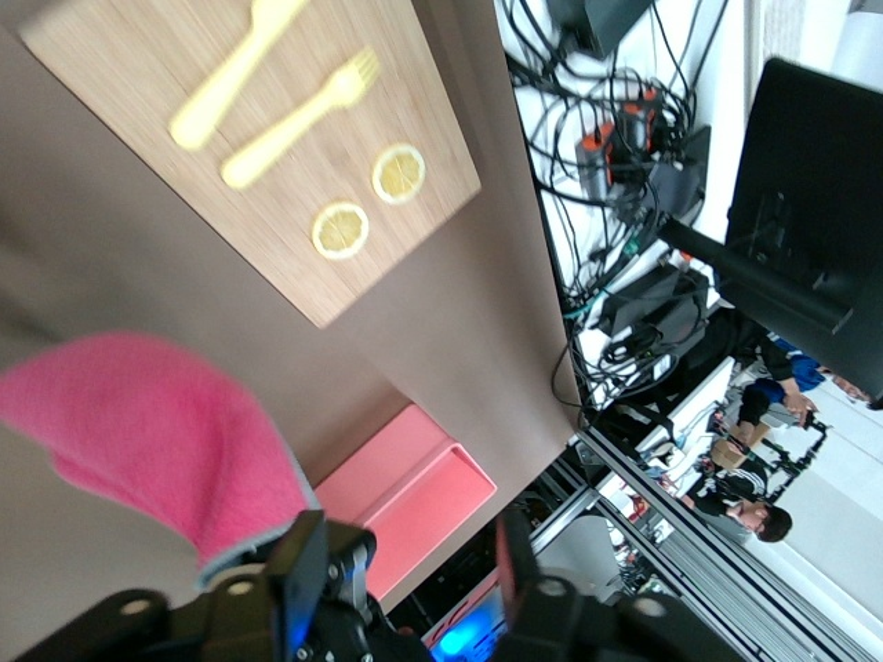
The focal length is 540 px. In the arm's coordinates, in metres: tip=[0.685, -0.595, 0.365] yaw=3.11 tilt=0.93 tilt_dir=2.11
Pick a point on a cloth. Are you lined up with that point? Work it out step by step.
Cloth: at (142, 426)
Spot straight below the gripper: (118, 117)
Error right in the image: about -0.069 m, after correcting for the viewing angle (in raw pixels, the point is right of the landing spot)
Error up in the image: about -0.083 m
Image right, in the arm's axes = (cos(yaw), sin(yaw)) = (cos(3.11), sin(3.11)) = (-1.000, 0.032)
Image up, in the arm's axes = (-sin(yaw), cos(yaw)) = (-0.032, -1.000)
Move = error right * image right + error up * image up = -0.069 * (-1.000, 0.032) + (-0.083) * (-0.032, -1.000) = (0.072, 0.081) m
New position = tip + move = (0.685, -0.595) + (0.072, 0.081) = (0.757, -0.514) m
Distance to move = sqrt(0.072^2 + 0.081^2) = 0.108 m
Lined up (within 0.02 m)? 0.108 >= 0.02, so no
